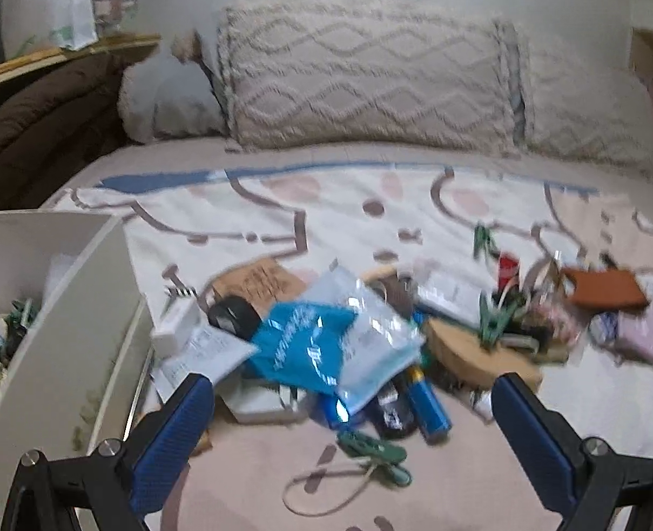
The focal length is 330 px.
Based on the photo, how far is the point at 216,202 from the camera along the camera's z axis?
1.303ft

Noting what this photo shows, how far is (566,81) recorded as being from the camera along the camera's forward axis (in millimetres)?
592

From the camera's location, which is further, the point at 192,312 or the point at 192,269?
the point at 192,269

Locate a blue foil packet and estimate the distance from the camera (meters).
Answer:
(299,343), 0.202 meters

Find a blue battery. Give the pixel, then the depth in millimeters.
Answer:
[425,405], 184 millimeters

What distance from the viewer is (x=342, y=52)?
0.580m

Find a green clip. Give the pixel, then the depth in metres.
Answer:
[374,449], 0.166 metres

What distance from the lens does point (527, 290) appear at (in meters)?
0.246

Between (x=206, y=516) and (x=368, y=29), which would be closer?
(x=206, y=516)

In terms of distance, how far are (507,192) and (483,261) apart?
0.479 feet

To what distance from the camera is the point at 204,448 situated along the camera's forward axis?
0.172m

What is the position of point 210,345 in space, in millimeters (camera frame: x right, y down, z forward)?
(-78, 53, 208)

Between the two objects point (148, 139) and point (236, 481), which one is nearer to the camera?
point (236, 481)

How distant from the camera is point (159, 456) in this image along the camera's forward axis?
68 mm

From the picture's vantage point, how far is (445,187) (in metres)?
0.391

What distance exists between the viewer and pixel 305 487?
155mm

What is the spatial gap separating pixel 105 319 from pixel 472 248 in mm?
337

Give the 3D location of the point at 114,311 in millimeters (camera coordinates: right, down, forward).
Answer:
(-130, 26, 172)

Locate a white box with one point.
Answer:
(56, 338)

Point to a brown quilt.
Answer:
(13, 127)

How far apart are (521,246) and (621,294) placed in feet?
0.450

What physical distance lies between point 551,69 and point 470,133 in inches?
12.72
